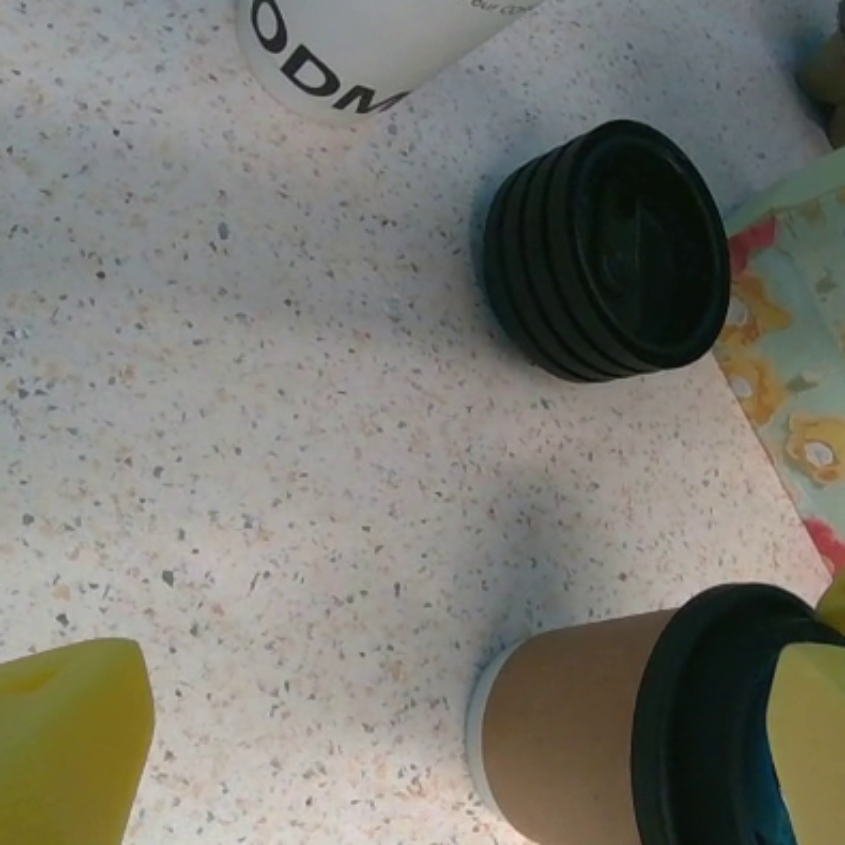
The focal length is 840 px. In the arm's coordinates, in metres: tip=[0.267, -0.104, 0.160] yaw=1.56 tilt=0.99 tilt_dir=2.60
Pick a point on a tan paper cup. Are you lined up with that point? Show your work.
Tan paper cup: at (585, 743)
Where the gripper would land if it went straight down: (95, 668)
Gap right in the image ≈ 0.104 m
Gap up in the image ≈ -0.017 m
Image right, in the arm's axes = (cos(yaw), sin(yaw)) = (cos(1.56), sin(1.56)) = (0.011, 1.000)
Image up, in the arm's axes = (-sin(yaw), cos(yaw)) = (-1.000, 0.011)
Move = gap right × image right + gap up × image up = 0.104 × (0.011, 1.000) + (-0.017) × (-1.000, 0.011) = (0.018, 0.104) m
New position = tip + move = (0.267, -0.104) + (0.018, 0.104) = (0.285, 0.000) m
Length of the move = √(0.018² + 0.104²) = 0.106 m
Lined up (within 0.02 m)? 0.106 ≥ 0.02, so no
